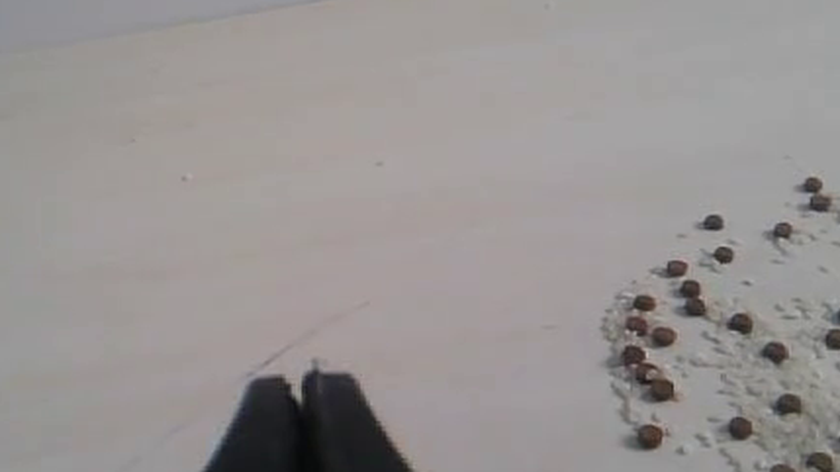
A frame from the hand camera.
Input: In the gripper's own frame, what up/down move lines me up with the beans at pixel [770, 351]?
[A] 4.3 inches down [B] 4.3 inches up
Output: A
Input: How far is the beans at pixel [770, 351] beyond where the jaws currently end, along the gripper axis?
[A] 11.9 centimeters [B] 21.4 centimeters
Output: B
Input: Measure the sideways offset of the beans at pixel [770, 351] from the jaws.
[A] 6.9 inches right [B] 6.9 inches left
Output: A
